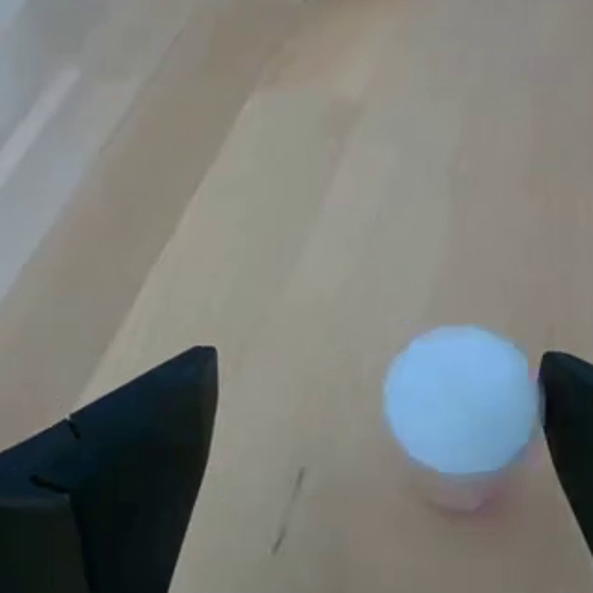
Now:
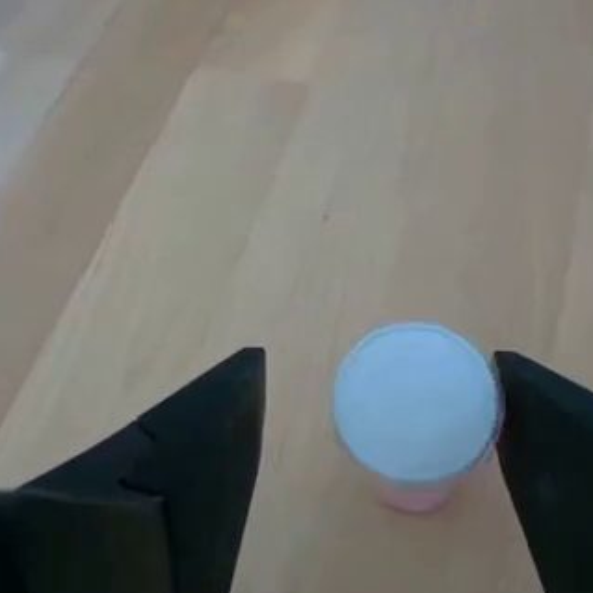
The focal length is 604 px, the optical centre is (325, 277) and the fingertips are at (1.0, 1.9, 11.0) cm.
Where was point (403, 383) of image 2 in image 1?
[449, 382]
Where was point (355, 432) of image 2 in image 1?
[407, 430]
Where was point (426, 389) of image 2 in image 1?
[472, 388]
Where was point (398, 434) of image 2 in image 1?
[446, 428]
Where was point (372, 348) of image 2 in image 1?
[418, 350]
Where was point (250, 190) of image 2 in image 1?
[302, 203]
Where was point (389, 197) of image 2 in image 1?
[437, 212]
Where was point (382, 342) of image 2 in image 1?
[426, 344]
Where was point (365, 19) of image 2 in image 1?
[420, 38]
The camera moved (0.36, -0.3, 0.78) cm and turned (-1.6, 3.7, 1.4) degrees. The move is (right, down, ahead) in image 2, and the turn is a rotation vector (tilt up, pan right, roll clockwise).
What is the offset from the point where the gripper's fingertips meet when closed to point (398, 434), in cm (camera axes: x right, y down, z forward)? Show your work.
Same point in image 1: (446, 428)
Lens distortion: small
With the camera's turn undone = (446, 428) rotated by (1.6, -3.7, -1.4) degrees = (409, 406)
Shift in y = 406 - 434 = -28 px
Pixels from centre = 406 - 277 = 129 px
Depth = (focal length * move down - pixels from centre * move ahead) / shift = (604 * (-0.3) - 129 * 0.78) / (-28) = (-181.2 - 100.62) / (-28) = -281.82 / (-28) = 10.1 cm
Right of the camera = (x - centre x) * depth / focal length = (398 - 325) * 10.1 / 604 = 1.2 cm
Down from the camera = (y - centre y) * depth / focal length = (434 - 277) * 10.1 / 604 = 2.6 cm
From the fingertips = (right, down, depth) - fingertips = (1.2, 2.6, 10.1) - (1.0, 1.9, 11.0) = (0.2, 0.7, -0.9) cm
Between the fingers? yes
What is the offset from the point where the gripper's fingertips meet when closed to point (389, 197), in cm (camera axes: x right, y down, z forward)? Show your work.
Same point in image 1: (437, 212)
Lens distortion: small
With the camera's turn undone = (437, 212) rotated by (1.6, -3.7, -1.4) degrees = (396, 193)
Shift in x = 396 - 389 = 7 px, too small to triangulate
Estimated depth: about 18.8 cm
Right of the camera = (x - centre x) * depth / focal length = (389 - 325) * 18.8 / 604 = 2.0 cm
Down from the camera = (y - centre y) * depth / focal length = (197 - 277) * 18.8 / 604 = -2.5 cm
From the fingertips = (right, down, depth) - fingertips = (2.0, -2.5, 18.8) - (1.0, 1.9, 11.0) = (1.0, -4.4, 7.8) cm
Between the fingers? no
